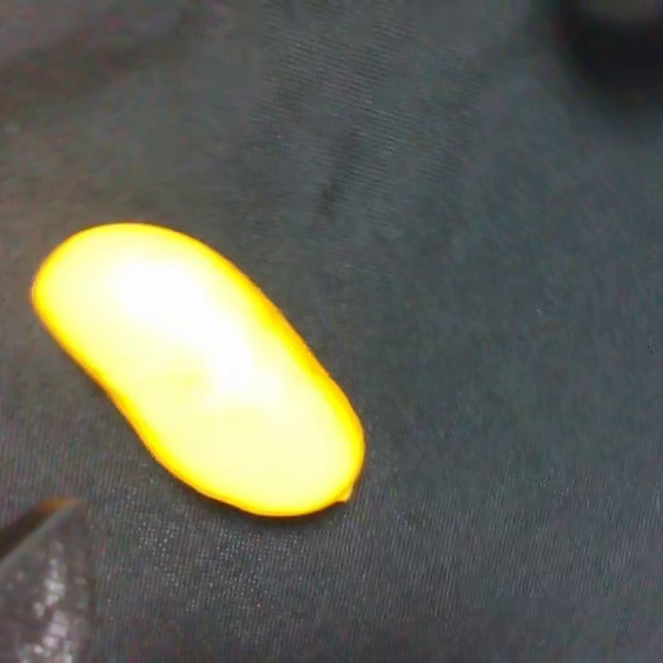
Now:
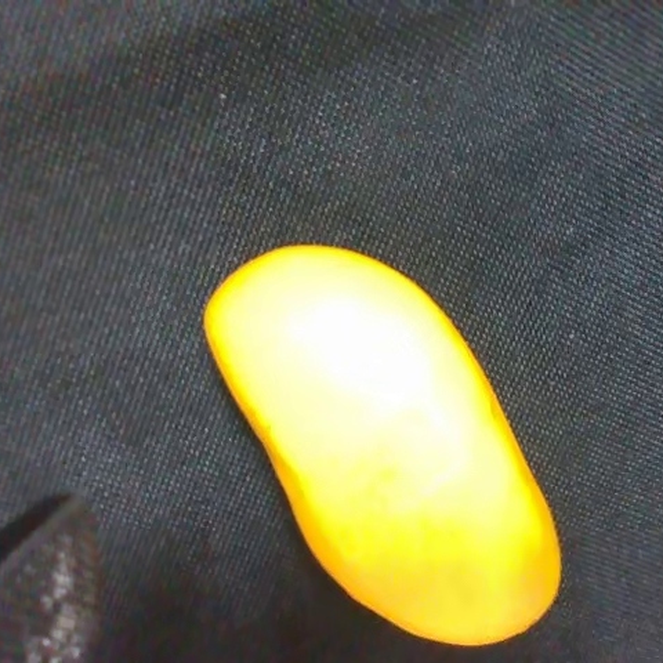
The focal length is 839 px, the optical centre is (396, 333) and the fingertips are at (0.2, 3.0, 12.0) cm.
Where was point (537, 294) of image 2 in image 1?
[313, 237]
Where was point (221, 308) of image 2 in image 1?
[43, 286]
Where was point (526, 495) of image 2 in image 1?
[315, 380]
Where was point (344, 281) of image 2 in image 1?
[133, 244]
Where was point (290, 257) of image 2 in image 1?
[89, 236]
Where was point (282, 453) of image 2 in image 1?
[119, 392]
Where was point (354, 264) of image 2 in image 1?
[141, 231]
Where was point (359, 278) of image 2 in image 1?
[146, 240]
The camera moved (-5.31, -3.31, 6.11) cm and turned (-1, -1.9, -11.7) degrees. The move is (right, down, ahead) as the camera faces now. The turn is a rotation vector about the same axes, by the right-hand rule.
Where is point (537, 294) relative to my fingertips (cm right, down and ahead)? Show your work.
Same point in image 1: (313, 237)
Lens distortion: small
Without the rotation = (313, 237) rotated by (1, 1.9, 11.7) degrees = (363, 210)
Parallax in x = 363 - 537 = -174 px
Pixels from centre = 363 - 396 = -33 px
Depth = (focal length × move right - pixels from centre × move ahead) / parallax = (839 × (-5.31) - (-33) × 6.11) / (-174) = (-4455.09 - (-201.63)) / (-174) = -4253.46 / (-174) = 24.4 cm
Right of the camera = (x - centre x) × depth / focal length = (537 - 396) × 24.4 / 839 = 4.1 cm
Down from the camera = (y - centre y) × depth / focal length = (294 - 333) × 24.4 / 839 = -1.1 cm
Offset = (right, down, depth) - fingertips = (4.1, -1.1, 24.4) - (0.2, 3.0, 12.0) = (3.9, -4.1, 12.4) cm
Between the fingers? no
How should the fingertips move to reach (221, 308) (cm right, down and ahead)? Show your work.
Same point in image 1: (43, 286)
Lens distortion: small
Without the rotation = (43, 286) rotated by (1, 1.9, 11.7) degrees = (93, 205)
Parallax in x = 93 - 221 = -128 px
Pixels from centre = 93 - 396 = -303 px
Depth = (focal length × move right - pixels from centre × move ahead) / parallax = (839 × (-5.31) - (-303) × 6.11) / (-128) = (-4455.09 - (-1851.33)) / (-128) = -2603.76 / (-128) = 20.3 cm
Right of the camera = (x - centre x) × depth / focal length = (221 - 396) × 20.3 / 839 = -4.2 cm
Down from the camera = (y - centre y) × depth / focal length = (308 - 333) × 20.3 / 839 = -0.6 cm
Offset = (right, down, depth) - fingertips = (-4.2, -0.6, 20.3) - (0.2, 3.0, 12.0) = (-4.4, -3.6, 8.3) cm
Between the fingers? no
